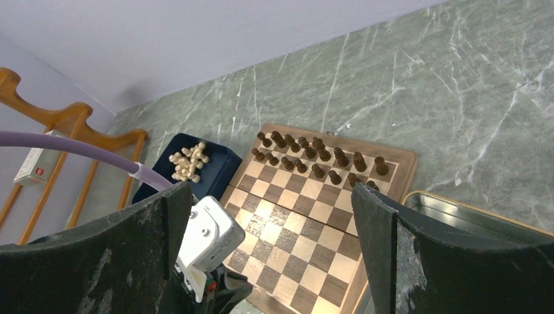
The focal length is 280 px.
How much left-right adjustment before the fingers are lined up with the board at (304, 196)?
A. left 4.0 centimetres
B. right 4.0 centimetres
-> B
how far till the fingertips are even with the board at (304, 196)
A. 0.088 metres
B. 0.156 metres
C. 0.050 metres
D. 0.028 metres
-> B
